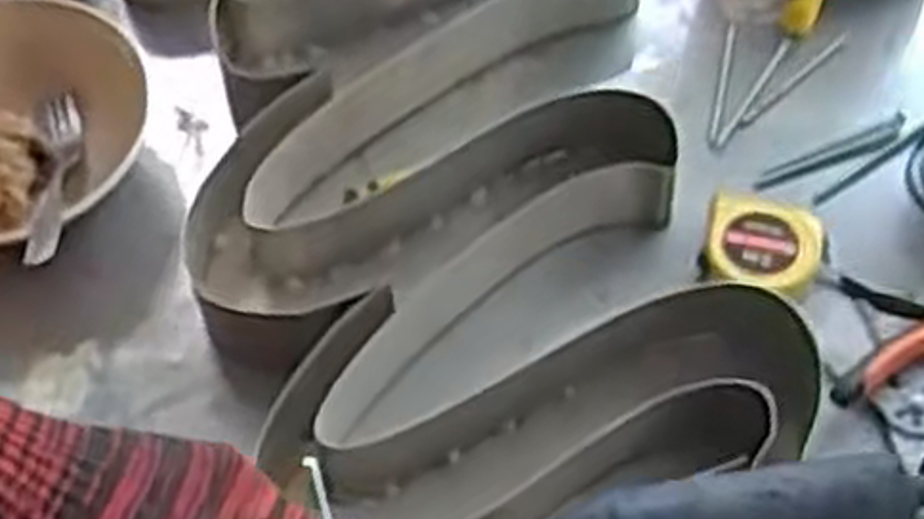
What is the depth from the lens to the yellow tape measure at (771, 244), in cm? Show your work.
Opposite edges: (705, 231), (825, 260)
Real size across the view ≈ 6.5 cm
Size in pixels = √((825 − 705)² + (260 − 231)²) = 123 px
Focal length ≈ 1440 px
Depth = focal length × real size / size in pixels = 1440 × 6.5 / 123 = 76.1 cm
